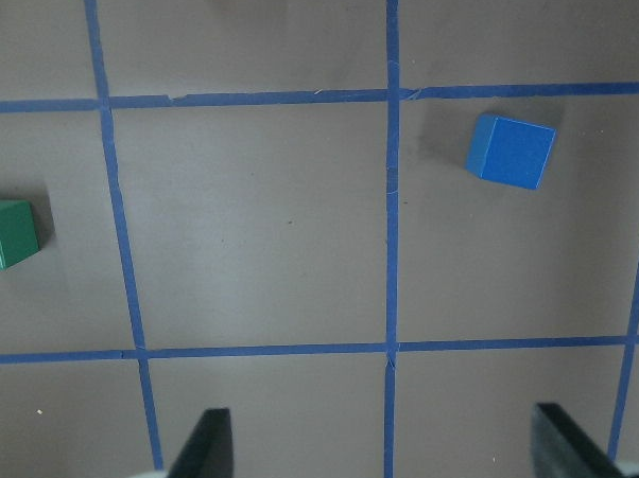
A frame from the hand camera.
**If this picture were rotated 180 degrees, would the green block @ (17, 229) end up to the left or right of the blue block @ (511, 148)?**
right

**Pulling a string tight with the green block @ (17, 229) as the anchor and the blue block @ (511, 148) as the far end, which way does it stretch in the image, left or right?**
right

